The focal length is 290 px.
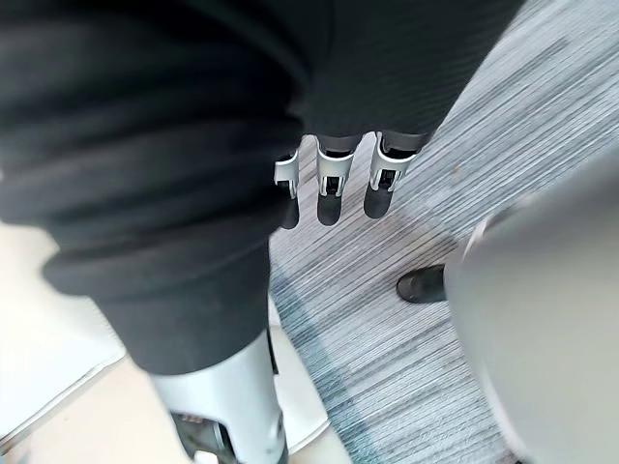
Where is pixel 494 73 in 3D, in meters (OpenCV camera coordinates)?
(0.357, -0.317, 0.541)

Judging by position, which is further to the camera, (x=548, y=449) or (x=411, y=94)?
(x=548, y=449)

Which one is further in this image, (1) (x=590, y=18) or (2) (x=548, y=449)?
(1) (x=590, y=18)

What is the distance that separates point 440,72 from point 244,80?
0.167 feet

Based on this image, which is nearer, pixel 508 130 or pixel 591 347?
pixel 591 347

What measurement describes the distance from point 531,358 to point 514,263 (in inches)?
1.52

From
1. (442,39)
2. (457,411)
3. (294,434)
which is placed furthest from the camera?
(457,411)

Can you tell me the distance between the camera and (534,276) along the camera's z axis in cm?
11.7

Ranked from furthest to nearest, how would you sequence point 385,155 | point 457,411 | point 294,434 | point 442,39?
1. point 457,411
2. point 294,434
3. point 385,155
4. point 442,39

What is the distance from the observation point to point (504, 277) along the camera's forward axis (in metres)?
0.128

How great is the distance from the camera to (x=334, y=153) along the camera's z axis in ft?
0.479

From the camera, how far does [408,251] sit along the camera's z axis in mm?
556

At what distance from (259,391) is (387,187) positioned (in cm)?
13.1

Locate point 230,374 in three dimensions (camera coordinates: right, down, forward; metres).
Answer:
(-0.015, 0.028, 0.063)

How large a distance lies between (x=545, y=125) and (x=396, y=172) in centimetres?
53.5

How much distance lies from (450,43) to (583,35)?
2.327 feet

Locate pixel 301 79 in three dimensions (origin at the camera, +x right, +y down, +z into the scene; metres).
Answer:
(0.000, -0.034, 0.061)

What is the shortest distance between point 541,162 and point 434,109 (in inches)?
21.78

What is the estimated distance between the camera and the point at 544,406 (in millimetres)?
115

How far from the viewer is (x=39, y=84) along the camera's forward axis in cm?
3.7

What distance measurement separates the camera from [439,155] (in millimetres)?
558

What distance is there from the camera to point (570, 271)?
0.348 feet

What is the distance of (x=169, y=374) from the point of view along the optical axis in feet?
0.200
